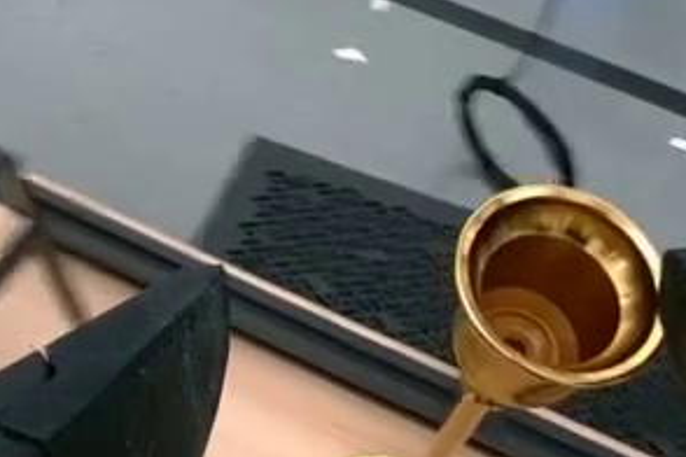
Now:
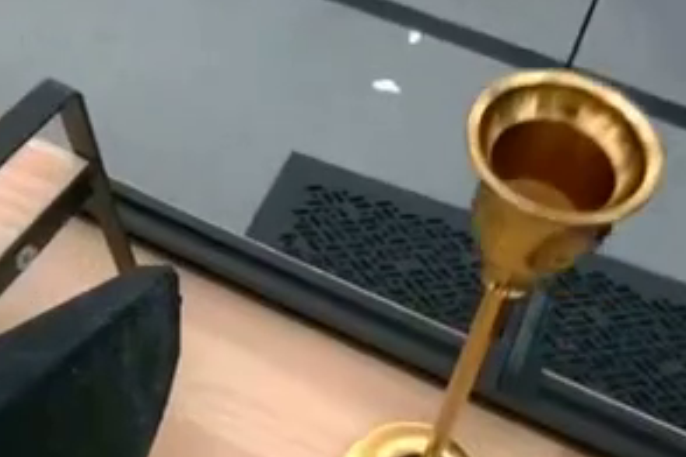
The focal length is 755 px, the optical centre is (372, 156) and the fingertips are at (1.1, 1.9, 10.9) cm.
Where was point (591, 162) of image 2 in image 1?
[596, 289]
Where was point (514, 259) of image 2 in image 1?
[498, 392]
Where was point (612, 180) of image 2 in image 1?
[617, 323]
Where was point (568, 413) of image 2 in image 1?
[539, 447]
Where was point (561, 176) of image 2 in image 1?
[559, 294]
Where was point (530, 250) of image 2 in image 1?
[518, 390]
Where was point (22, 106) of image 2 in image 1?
out of view
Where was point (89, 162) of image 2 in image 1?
[30, 219]
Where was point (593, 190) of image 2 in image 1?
[595, 319]
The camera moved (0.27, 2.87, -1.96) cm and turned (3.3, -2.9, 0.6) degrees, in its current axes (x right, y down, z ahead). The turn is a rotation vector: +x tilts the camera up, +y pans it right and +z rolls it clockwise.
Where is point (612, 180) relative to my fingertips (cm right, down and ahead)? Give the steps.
In image 1: (617, 323)
Lens distortion: small
With the camera's turn undone = (617, 323) rotated by (-3.3, 2.9, -0.6) degrees = (666, 370)
Parallax in y = 370 − 180 = 190 px
Pixels from centre = 370 − 156 = 214 px
Depth = (focal length × move down − pixels from centre × move ahead) / parallax = (755 × 2.87 − 214 × (-1.96)) / 190 = (2166.85 − (-419.44)) / 190 = 2586.29 / 190 = 13.6 cm
Right of the camera = (x − centre x) × depth / focal length = (612 − 372) × 13.6 / 755 = 4.3 cm
Down from the camera = (y − centre y) × depth / focal length = (180 − 156) × 13.6 / 755 = 0.4 cm
Offset = (right, down, depth) − fingertips = (4.3, 0.4, 13.6) − (1.1, 1.9, 10.9) = (3.2, -1.5, 2.7) cm
If I closed now, would that point be between the fingertips? no
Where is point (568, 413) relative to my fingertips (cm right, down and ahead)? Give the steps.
In image 1: (539, 447)
Lens distortion: small
With the camera's turn undone = (539, 447) rotated by (-3.3, 2.9, -0.6) degrees = (588, 500)
Parallax in y = 500 − 413 = 87 px
Pixels from centre = 500 − 156 = 344 px
Depth = (focal length × move down − pixels from centre × move ahead) / parallax = (755 × 2.87 − 344 × (-1.96)) / 87 = (2166.85 − (-674.24)) / 87 = 2841.09 / 87 = 32.7 cm
Right of the camera = (x − centre x) × depth / focal length = (568 − 372) × 32.7 / 755 = 8.5 cm
Down from the camera = (y − centre y) × depth / focal length = (413 − 156) × 32.7 / 755 = 11.1 cm
Offset = (right, down, depth) − fingertips = (8.5, 11.1, 32.7) − (1.1, 1.9, 10.9) = (7.4, 9.2, 21.8) cm
If I closed now, would that point be between the fingertips? no
